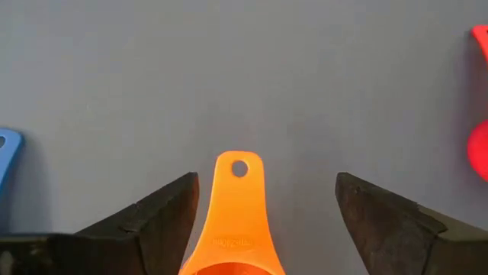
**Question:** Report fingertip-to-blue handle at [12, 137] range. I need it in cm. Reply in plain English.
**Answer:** The distance separating the blue handle at [12, 137] from the fingertips is 18.8 centimeters.

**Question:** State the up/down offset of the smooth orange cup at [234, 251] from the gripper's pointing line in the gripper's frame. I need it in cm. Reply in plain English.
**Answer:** The gripper's vertical error to the smooth orange cup at [234, 251], expressed in its own frame, is 4.4 centimeters down.

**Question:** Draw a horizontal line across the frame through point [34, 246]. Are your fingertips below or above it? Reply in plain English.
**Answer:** The fingertips appear above point [34, 246] in the frame.

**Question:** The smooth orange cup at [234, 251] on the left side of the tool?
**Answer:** yes

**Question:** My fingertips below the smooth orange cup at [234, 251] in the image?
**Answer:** No.

